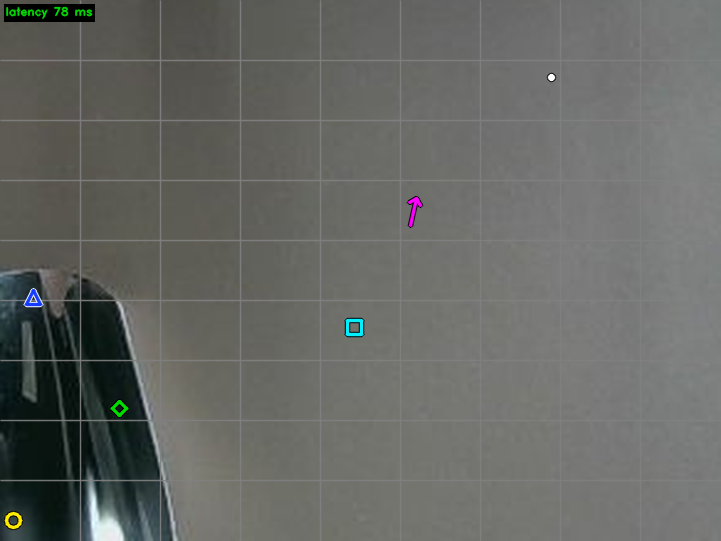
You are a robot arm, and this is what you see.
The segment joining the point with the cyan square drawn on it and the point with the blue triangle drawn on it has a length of 0.107 meters.
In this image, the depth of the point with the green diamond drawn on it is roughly 0.359 meters.
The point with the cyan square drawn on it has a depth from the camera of 0.387 meters.
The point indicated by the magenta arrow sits 0.391 meters from the camera.
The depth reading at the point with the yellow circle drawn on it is 0.349 meters.
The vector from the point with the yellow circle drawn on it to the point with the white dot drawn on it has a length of 0.230 meters.
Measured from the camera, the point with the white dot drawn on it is 0.397 meters away.
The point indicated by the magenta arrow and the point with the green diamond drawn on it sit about 0.122 meters from each other.
